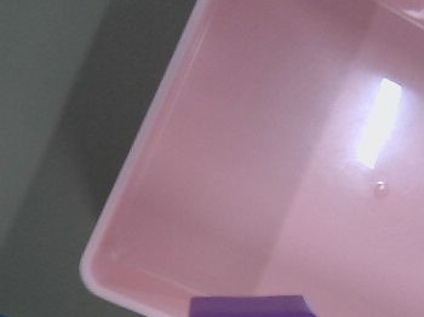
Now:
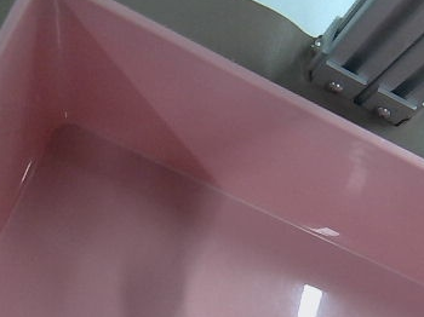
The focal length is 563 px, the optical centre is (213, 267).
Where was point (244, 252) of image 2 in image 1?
[390, 55]
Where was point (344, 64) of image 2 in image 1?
out of view
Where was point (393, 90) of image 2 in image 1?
out of view
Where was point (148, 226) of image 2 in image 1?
[317, 29]
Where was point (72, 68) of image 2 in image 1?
out of view
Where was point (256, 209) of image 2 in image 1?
[403, 19]
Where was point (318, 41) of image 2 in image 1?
out of view
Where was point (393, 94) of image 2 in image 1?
out of view
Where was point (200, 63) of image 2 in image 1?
out of view
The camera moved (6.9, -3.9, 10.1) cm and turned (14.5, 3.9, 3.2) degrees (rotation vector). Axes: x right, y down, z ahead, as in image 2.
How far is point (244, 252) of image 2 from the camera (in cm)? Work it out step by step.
Same point in image 1: (390, 55)
Lens distortion: small
Corrected for the turn = (390, 55) rotated by (-14.5, -3.9, -3.2) degrees = (332, 201)
Shift in x = 332 - 244 = 88 px
Pixels from centre = 332 - 213 = 119 px
Depth = (focal length * move right - pixels from centre * move ahead) / shift = (563 * 6.9 - 119 * 10.1) / 88 = (3884.7 - 1201.9) / 88 = 2682.8 / 88 = 30.5 cm
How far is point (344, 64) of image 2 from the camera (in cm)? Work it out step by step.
Same point in image 1: out of view, so can't triangulate
Estimated depth ≈ 31.3 cm
